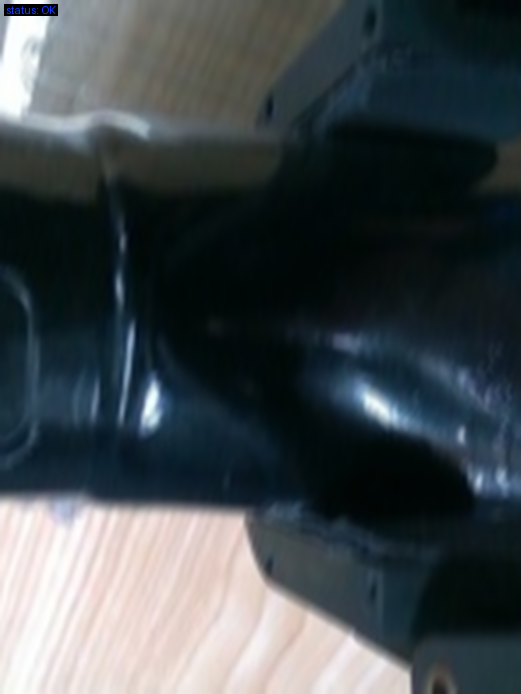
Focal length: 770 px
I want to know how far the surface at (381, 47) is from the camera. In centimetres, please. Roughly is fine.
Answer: around 7 cm
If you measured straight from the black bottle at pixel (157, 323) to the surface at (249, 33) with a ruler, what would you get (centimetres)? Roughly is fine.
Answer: around 10 cm
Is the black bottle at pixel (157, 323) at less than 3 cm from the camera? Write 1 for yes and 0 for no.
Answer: 0
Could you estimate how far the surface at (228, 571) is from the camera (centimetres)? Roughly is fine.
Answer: around 23 cm
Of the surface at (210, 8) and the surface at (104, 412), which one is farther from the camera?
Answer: the surface at (210, 8)
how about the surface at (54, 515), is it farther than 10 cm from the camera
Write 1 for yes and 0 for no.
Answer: 1
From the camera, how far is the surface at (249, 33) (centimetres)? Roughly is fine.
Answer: around 15 cm
